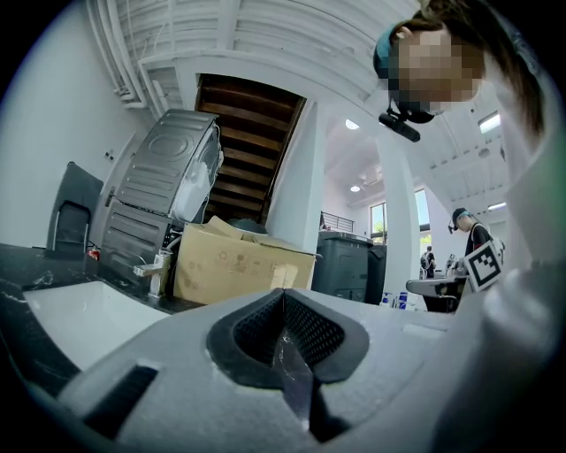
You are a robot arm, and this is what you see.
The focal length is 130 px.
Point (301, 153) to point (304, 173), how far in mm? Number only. 402
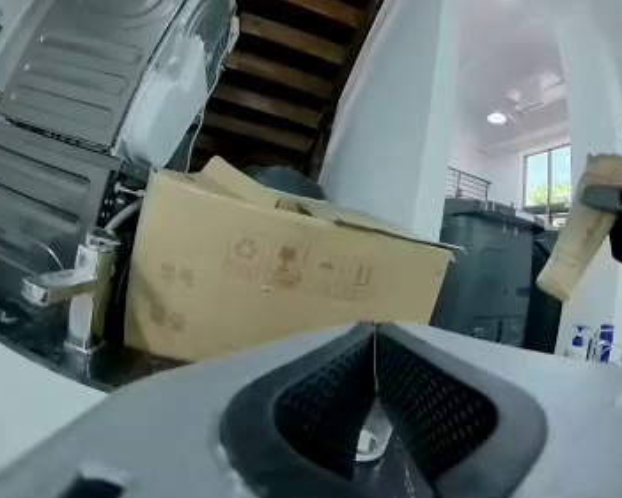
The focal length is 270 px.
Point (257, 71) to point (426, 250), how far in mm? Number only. 1818
